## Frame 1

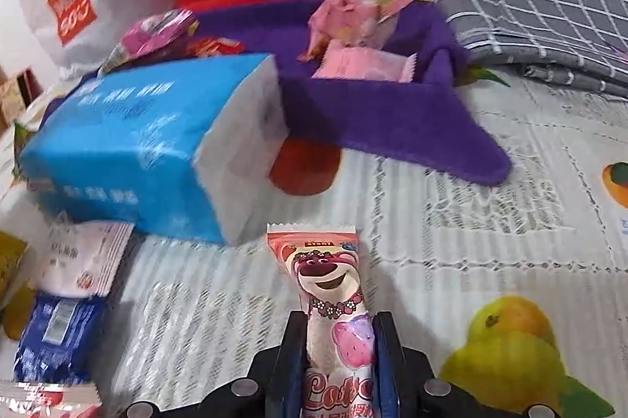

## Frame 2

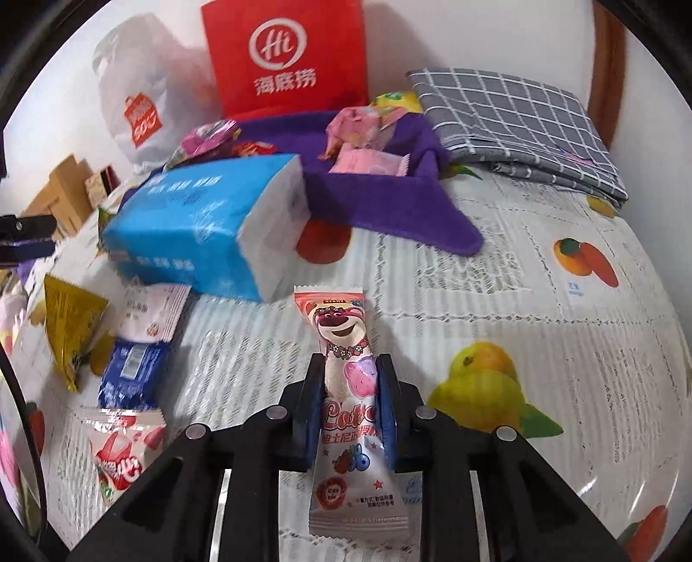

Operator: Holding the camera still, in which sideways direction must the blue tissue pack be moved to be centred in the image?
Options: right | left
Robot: right
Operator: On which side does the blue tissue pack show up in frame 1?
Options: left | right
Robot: left
